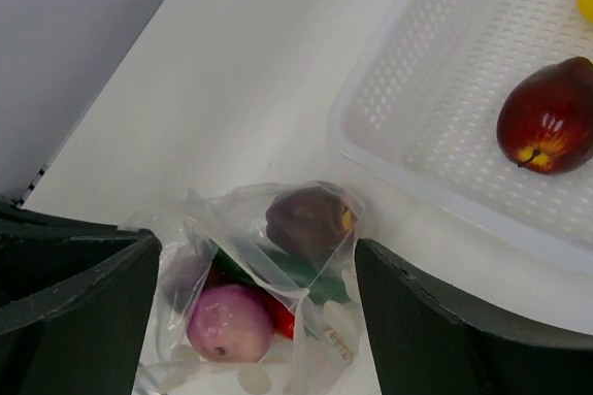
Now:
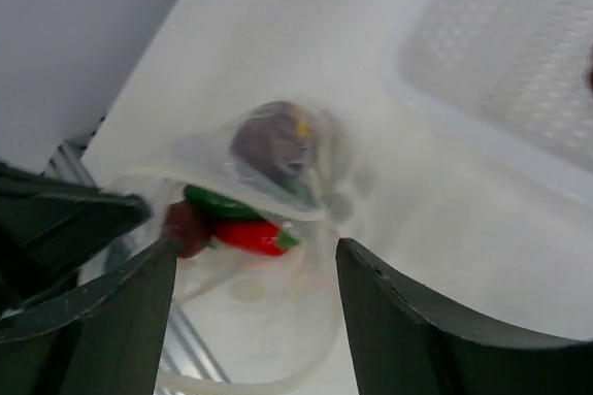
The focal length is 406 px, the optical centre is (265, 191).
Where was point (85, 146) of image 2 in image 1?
[20, 201]
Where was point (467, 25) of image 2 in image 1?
[390, 94]
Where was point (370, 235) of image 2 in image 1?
hidden
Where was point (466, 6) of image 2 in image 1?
[388, 80]
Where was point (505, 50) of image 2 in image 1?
[418, 113]
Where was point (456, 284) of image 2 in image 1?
hidden
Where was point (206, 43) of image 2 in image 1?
[155, 100]
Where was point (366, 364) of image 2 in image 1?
on the gripper
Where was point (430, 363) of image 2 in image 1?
on the gripper
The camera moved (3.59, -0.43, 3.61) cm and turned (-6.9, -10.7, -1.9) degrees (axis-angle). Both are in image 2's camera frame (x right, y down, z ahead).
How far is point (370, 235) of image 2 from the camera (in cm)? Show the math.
Match in image 1: hidden, so can't triangulate
Depth by eye: about 35.8 cm
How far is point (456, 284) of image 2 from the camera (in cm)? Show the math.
Match in image 1: hidden, so can't triangulate
Depth by eye: about 31.0 cm
